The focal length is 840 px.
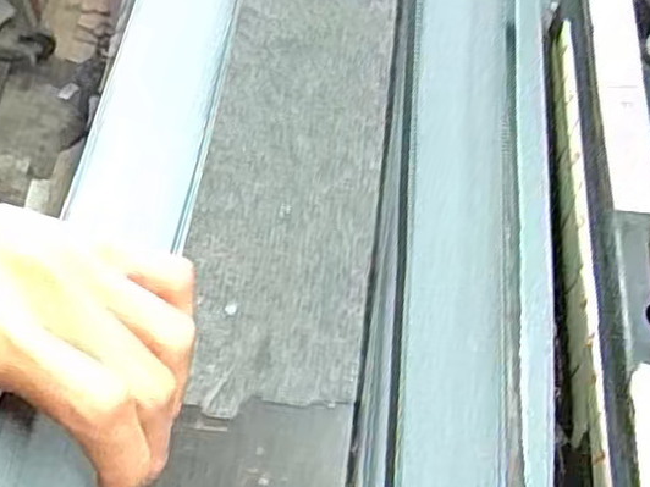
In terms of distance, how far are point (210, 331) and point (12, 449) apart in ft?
0.69

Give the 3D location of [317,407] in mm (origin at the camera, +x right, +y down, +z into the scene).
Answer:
(-4, 89, 459)

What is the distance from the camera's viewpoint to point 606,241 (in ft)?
1.37

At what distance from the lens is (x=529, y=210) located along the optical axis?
495mm

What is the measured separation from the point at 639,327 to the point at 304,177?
8.63 inches

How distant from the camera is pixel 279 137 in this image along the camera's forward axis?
0.54 m

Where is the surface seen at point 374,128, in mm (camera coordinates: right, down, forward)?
(31, -73, 540)

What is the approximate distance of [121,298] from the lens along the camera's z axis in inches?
10.85

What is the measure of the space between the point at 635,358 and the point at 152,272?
226 millimetres

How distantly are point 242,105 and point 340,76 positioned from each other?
0.07 metres

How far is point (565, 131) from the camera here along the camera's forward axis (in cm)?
49.8

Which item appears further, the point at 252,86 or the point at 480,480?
the point at 252,86

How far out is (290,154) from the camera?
534 millimetres

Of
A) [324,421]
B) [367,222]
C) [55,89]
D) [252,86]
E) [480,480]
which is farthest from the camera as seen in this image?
[55,89]

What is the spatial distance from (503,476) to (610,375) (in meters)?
0.07

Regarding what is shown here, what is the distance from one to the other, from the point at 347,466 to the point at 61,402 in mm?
240

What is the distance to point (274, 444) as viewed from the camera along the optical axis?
450mm

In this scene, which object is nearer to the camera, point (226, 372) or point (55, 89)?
point (226, 372)

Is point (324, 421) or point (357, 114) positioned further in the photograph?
point (357, 114)

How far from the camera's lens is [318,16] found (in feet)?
1.93

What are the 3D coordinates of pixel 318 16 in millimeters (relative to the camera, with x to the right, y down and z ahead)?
(-5, -157, 587)

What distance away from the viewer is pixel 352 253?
0.50m

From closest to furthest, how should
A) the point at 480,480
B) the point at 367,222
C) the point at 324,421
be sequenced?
the point at 480,480
the point at 324,421
the point at 367,222
